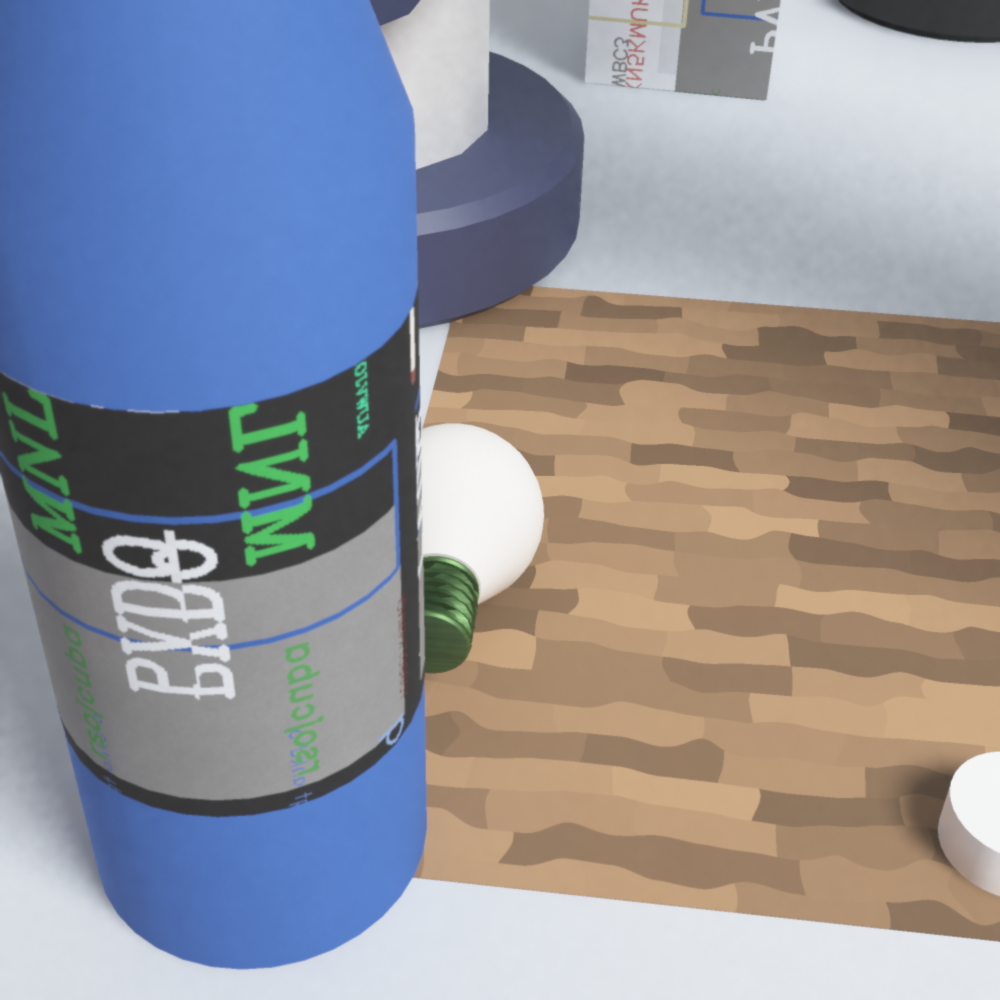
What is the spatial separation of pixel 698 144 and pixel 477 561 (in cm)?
25.5

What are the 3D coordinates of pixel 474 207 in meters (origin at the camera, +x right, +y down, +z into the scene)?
(-0.007, -0.077, 0.388)

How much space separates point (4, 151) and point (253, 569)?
0.200ft

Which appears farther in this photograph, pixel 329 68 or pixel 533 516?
pixel 533 516

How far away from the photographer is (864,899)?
26.2 cm

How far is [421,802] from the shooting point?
0.847 ft

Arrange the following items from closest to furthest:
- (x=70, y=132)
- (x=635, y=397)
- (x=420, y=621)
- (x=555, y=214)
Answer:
1. (x=70, y=132)
2. (x=420, y=621)
3. (x=635, y=397)
4. (x=555, y=214)

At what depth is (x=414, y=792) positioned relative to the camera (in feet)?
0.823

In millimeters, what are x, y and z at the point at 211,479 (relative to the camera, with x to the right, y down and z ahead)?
(-36, -3, 183)

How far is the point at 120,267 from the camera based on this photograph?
6.43 inches

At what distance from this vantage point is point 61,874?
0.862ft

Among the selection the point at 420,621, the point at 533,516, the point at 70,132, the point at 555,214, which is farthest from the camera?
the point at 555,214

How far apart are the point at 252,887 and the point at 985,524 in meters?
0.196

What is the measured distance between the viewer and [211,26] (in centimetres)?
15.6

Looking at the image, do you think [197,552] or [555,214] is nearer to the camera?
[197,552]

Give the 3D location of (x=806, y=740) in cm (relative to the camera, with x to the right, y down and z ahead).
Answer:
(6.0, 4.7, 29.0)

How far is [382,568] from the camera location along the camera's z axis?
0.687 feet

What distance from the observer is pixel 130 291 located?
0.165 metres

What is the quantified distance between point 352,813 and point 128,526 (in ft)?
0.228

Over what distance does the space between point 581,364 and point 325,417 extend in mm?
213

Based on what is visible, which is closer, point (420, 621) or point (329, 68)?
point (329, 68)

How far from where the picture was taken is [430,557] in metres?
0.289

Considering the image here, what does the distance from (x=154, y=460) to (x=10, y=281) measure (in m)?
0.027
